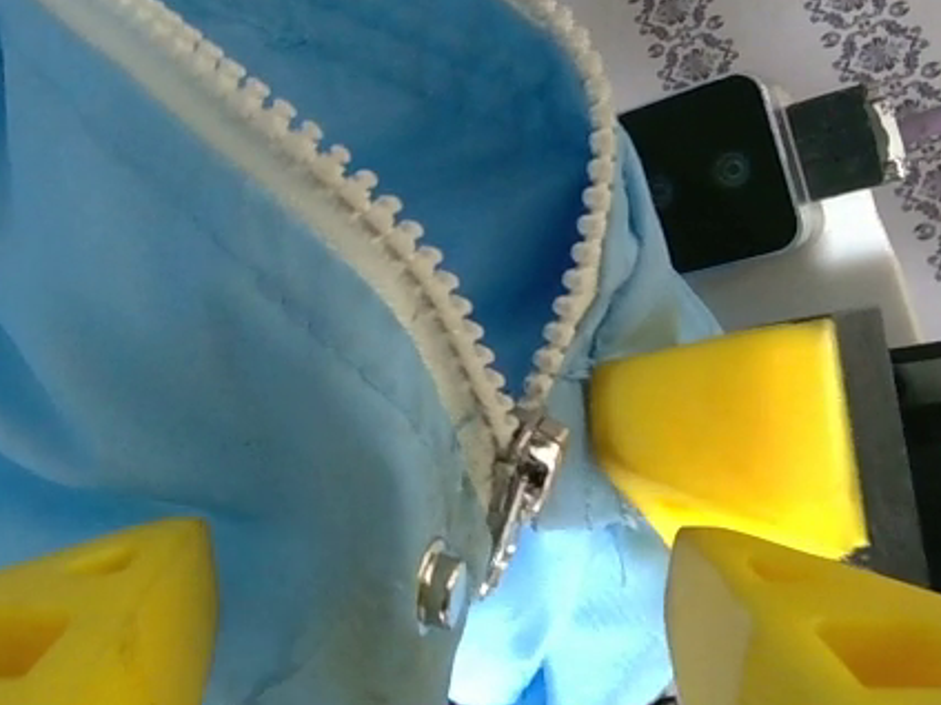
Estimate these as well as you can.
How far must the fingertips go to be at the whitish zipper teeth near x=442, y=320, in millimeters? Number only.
28
